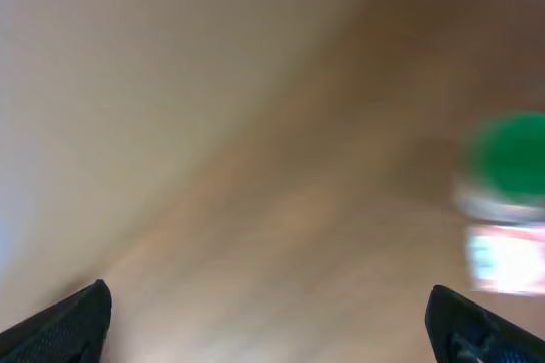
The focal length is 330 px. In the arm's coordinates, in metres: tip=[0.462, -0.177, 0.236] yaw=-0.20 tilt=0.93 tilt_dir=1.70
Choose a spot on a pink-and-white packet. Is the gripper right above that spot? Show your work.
Pink-and-white packet: at (529, 256)
Spot straight below the gripper: (375, 322)
Error right in the picture: about 0.133 m
Error up in the picture: about 0.050 m
Picture right, in the arm's axes = (cos(yaw), sin(yaw)) = (cos(-0.20), sin(-0.20)) = (0.980, -0.199)
Picture up, in the arm's axes = (-sin(yaw), cos(yaw)) = (0.199, 0.980)
Move = error right * picture right + error up * picture up = 0.133 * (0.980, -0.199) + 0.050 * (0.199, 0.980) = (0.140, 0.023) m
New position = tip + move = (0.462, -0.177) + (0.140, 0.023) = (0.602, -0.154) m
Length of the move = sqrt(0.140^2 + 0.023^2) = 0.142 m
Lined up (within 0.02 m)? 0.142 >= 0.02, so no
